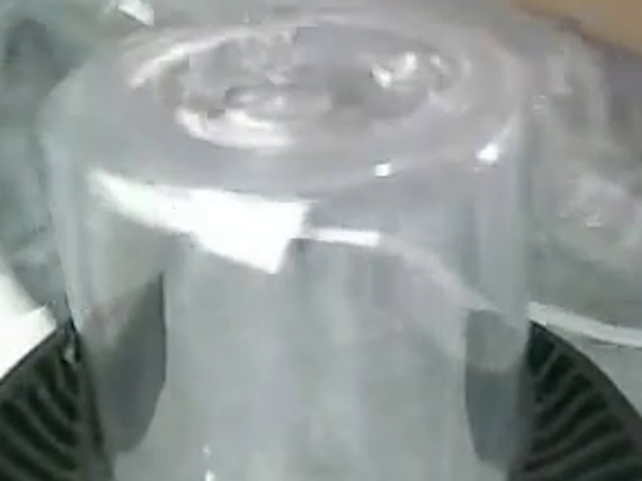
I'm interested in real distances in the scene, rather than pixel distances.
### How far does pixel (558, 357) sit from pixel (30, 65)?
Approximately 128 mm.

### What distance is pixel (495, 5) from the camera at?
Approximately 197 mm.

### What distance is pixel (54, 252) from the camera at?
Approximately 204 mm.

